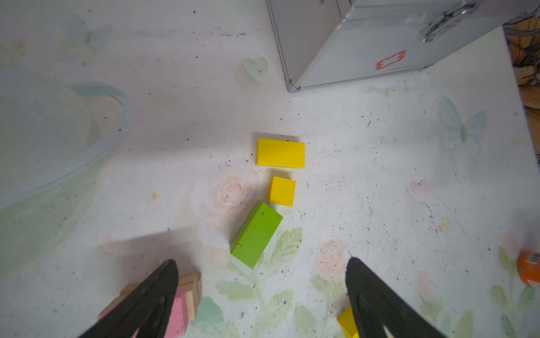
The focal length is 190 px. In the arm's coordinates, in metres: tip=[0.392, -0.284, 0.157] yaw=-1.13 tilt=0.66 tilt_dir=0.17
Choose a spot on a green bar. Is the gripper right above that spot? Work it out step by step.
Green bar: pixel (256, 234)
Going straight down, the gripper lands at: (238, 231)
Error right in the image: about 0.018 m
Error up in the image: about -0.001 m
Image right, in the arm's axes = (cos(yaw), sin(yaw)) = (cos(-1.13), sin(-1.13)) = (0.427, -0.904)
Image up, in the arm's axes = (-sin(yaw), cos(yaw)) = (0.904, 0.427)
Move = error right * image right + error up * image up = 0.018 * (0.427, -0.904) + (-0.001) * (0.904, 0.427) = (0.007, -0.017) m
Goal = tip + move = (0.392, -0.284) + (0.007, -0.017) = (0.399, -0.301) m
Distance to move = sqrt(0.007^2 + (-0.017)^2) = 0.018 m
Lined up (within 0.02 m)? 0.018 < 0.02, so yes
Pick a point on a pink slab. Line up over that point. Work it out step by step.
Pink slab: pixel (179, 310)
Going straight down, the gripper lands at: (238, 231)
Error right in the image: about -0.050 m
Error up in the image: about -0.050 m
Image right, in the arm's axes = (cos(yaw), sin(yaw)) = (cos(-1.13), sin(-1.13)) = (0.427, -0.904)
Image up, in the arm's axes = (-sin(yaw), cos(yaw)) = (0.904, 0.427)
Move = error right * image right + error up * image up = -0.050 * (0.427, -0.904) + (-0.050) * (0.904, 0.427) = (-0.067, 0.024) m
Goal = tip + move = (0.392, -0.284) + (-0.067, 0.024) = (0.325, -0.260) m
Distance to move = sqrt((-0.067)^2 + 0.024^2) = 0.071 m
Lined up before moving (within 0.02 m)? 0.071 >= 0.02, so no
